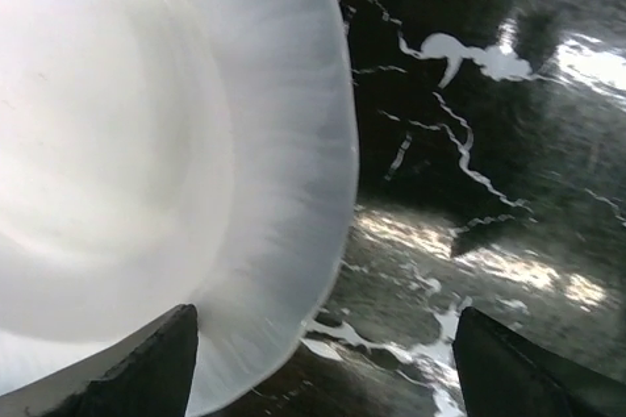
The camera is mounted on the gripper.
<question>What advance is still needed to bring the fingertips level with the white plate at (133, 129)?</question>
<answer>4.6 cm</answer>
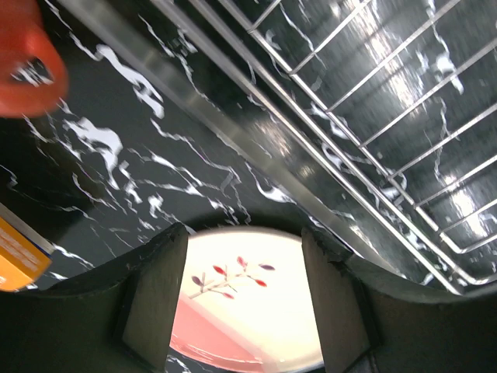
<question>What advance is still needed to bring the fingertips level with the orange-red mug?</question>
<answer>7.6 cm</answer>
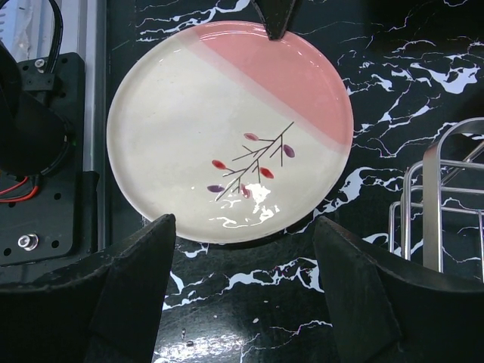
<question>What advance is still needed to bring the fingertips level with the plate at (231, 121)?</question>
<answer>12.7 cm</answer>
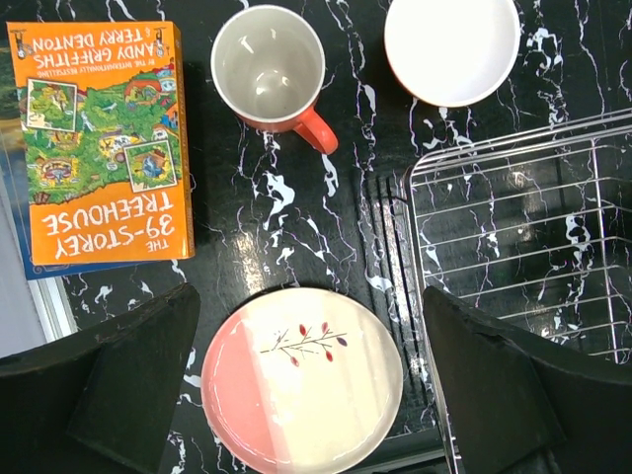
<question>What advance is still needed to bring the fingertips level with the orange-red mug?</question>
<answer>25.5 cm</answer>
